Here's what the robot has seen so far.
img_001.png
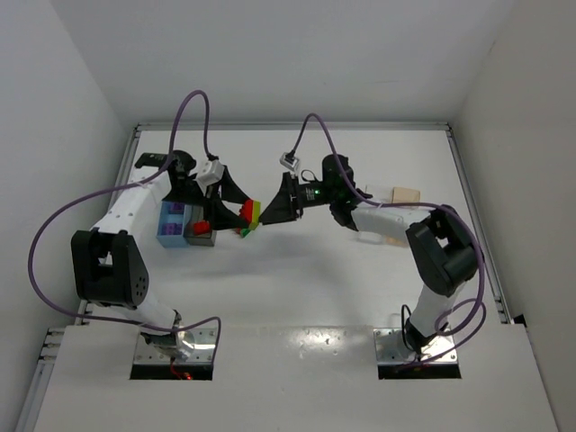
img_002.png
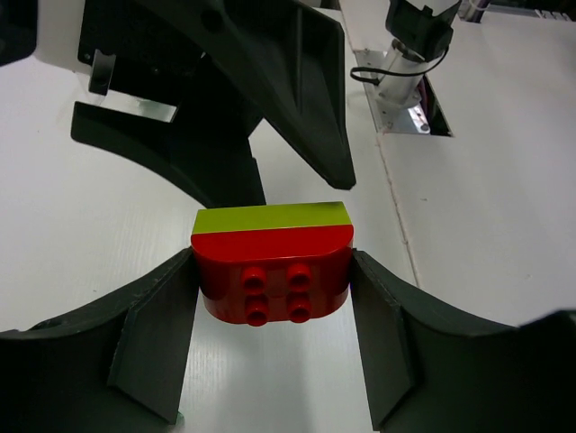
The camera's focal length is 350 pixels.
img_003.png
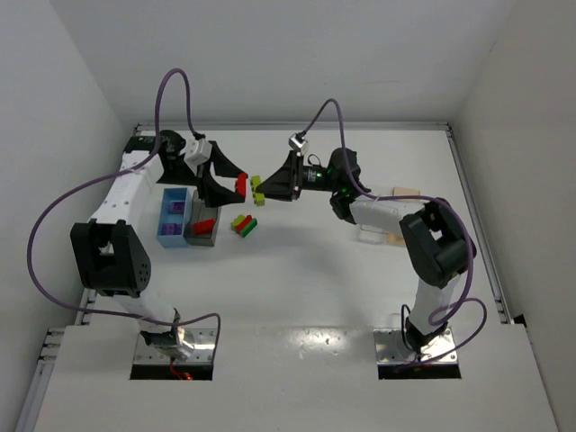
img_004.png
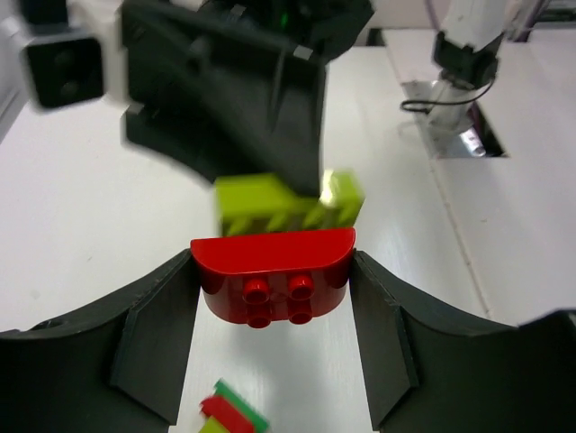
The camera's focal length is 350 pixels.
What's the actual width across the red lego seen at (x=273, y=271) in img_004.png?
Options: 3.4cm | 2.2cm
3.4cm

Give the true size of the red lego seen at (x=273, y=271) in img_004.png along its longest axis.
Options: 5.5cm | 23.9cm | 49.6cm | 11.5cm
5.5cm

